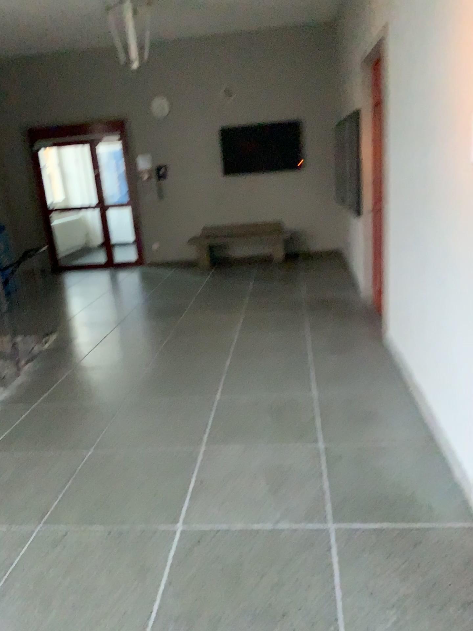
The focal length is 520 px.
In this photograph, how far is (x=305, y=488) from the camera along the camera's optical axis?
2545mm

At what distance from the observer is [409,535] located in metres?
2.18

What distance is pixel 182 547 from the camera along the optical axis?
88.0 inches

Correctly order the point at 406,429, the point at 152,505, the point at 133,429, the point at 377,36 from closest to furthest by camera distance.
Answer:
1. the point at 152,505
2. the point at 406,429
3. the point at 133,429
4. the point at 377,36

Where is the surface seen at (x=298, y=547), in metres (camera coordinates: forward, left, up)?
(2.17, -0.26, -0.99)

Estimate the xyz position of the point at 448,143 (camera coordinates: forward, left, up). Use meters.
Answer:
(2.60, -1.06, 0.82)

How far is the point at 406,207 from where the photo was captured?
3709 mm

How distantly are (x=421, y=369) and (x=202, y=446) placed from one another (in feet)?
4.94

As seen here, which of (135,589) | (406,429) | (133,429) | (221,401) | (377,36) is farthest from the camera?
(377,36)

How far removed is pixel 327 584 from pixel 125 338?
340 centimetres

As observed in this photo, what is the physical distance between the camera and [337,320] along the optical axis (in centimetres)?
497

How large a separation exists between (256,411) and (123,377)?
4.14ft

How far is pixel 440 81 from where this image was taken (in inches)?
105

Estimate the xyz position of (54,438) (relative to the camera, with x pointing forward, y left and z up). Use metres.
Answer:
(3.25, 1.13, -0.81)

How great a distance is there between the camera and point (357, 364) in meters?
3.92

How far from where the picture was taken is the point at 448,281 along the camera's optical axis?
2.75 meters

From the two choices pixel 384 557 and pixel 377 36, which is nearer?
pixel 384 557

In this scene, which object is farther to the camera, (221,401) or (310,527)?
(221,401)

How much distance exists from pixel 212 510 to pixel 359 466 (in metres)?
0.79

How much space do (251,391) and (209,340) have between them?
120 cm

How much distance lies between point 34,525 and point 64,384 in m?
1.66

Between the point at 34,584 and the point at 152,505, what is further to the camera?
the point at 152,505

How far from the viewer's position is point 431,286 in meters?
3.10
